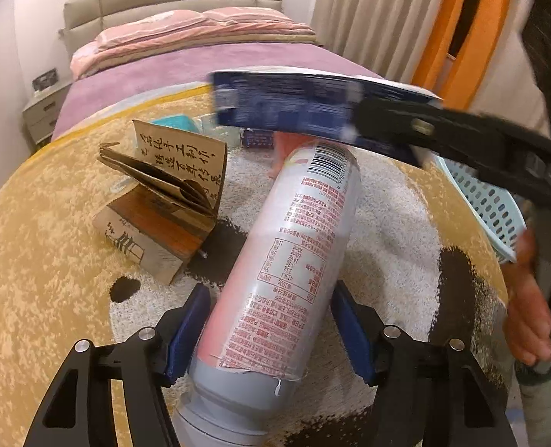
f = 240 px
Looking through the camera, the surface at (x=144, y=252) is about 0.115 meters away.
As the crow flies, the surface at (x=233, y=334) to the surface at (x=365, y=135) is 0.098 meters.
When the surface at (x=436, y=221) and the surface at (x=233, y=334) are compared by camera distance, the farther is the surface at (x=436, y=221).
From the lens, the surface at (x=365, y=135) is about 0.096 meters away.
